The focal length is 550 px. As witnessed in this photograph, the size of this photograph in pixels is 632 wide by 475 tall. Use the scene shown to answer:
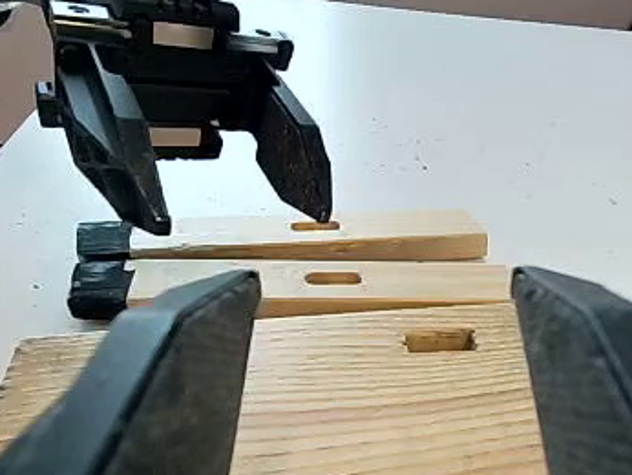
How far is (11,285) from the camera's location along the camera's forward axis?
31.2cm

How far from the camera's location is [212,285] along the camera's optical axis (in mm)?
95

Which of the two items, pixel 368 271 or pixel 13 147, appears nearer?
pixel 368 271

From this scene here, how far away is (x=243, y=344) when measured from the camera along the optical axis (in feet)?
0.32

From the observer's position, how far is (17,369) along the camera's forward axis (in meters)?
0.23

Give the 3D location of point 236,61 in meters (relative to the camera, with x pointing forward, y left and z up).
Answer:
(0.230, 0.030, 0.070)

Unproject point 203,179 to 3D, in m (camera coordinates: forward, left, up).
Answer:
(0.396, 0.074, 0.039)

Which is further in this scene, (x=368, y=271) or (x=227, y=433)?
(x=368, y=271)

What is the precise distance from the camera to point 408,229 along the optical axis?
0.30 meters

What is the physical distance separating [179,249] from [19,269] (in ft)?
0.30

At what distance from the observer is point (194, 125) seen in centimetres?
23.9

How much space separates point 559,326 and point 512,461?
133mm

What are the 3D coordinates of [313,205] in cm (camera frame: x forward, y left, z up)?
(20.3, 0.1, 1.1)

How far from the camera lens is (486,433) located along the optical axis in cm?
19.5

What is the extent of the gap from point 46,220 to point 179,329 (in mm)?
316

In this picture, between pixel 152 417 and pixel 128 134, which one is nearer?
pixel 152 417

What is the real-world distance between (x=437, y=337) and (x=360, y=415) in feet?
0.18

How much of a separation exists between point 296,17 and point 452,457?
0.61m

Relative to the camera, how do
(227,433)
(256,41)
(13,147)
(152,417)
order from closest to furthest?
(152,417), (227,433), (256,41), (13,147)

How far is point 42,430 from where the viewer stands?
0.210ft

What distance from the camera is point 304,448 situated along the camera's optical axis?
193 millimetres

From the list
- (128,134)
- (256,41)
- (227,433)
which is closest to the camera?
(227,433)

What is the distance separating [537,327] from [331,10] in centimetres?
70.1
